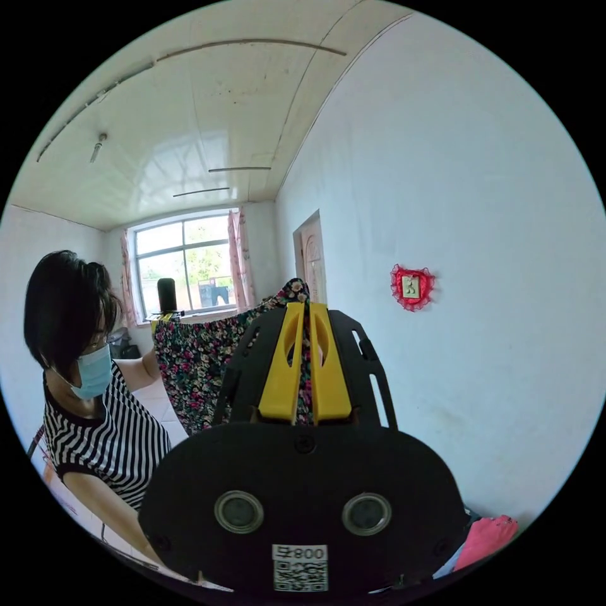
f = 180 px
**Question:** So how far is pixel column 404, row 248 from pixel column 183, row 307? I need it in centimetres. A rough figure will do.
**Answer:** 357 cm

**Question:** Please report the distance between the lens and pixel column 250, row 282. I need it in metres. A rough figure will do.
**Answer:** 2.82 m

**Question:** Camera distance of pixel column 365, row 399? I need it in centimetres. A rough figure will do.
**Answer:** 6 cm

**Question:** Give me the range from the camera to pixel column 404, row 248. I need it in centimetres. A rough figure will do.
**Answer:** 68 cm

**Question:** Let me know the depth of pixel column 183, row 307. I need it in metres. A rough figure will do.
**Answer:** 2.93 m

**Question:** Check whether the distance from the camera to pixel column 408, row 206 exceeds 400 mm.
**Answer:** Yes

